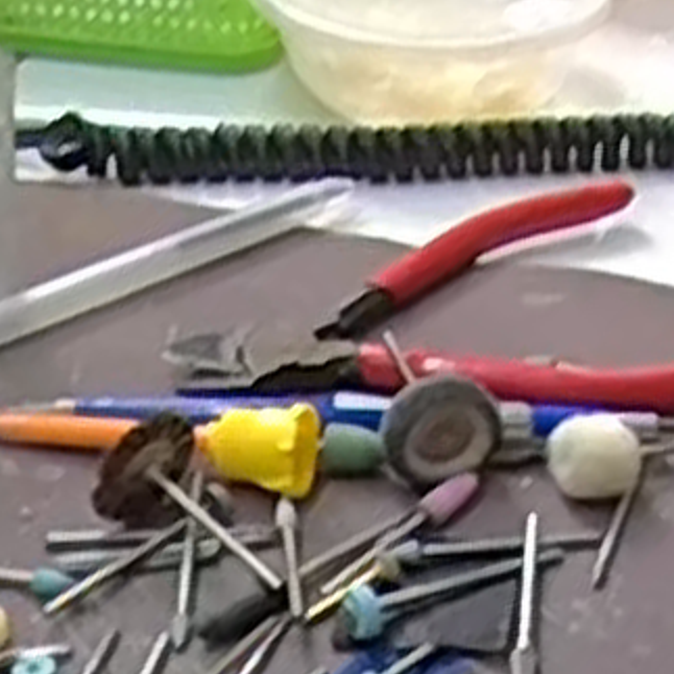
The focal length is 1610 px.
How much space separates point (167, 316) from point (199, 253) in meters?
0.027

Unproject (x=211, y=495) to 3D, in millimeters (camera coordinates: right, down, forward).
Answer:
(-25, 31, 321)

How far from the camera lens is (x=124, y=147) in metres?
0.442

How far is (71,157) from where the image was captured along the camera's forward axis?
1.453ft

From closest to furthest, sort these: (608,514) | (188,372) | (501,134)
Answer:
1. (608,514)
2. (188,372)
3. (501,134)

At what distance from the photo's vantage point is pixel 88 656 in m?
0.293

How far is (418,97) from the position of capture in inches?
17.47

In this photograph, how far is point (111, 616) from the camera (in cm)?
30.2

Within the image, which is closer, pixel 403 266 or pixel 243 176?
pixel 403 266

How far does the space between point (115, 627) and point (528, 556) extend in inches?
3.08

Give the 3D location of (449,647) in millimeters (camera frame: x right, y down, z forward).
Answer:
(20, 56, 290)

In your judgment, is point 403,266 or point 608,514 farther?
point 403,266

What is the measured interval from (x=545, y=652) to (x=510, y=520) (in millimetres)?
36

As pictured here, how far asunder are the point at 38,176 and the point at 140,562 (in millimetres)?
162

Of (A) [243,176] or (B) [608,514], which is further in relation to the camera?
(A) [243,176]

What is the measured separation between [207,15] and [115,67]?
0.037 metres

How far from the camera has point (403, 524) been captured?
1.041 ft

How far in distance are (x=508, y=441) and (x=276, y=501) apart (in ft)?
0.170

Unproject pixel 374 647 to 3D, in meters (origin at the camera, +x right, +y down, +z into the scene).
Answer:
(0.007, 0.056, 0.292)

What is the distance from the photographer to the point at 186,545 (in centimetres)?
31.2

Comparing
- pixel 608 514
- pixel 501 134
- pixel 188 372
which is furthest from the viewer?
pixel 501 134

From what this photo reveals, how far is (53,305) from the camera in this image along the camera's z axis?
1.269 feet

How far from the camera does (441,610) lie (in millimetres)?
297
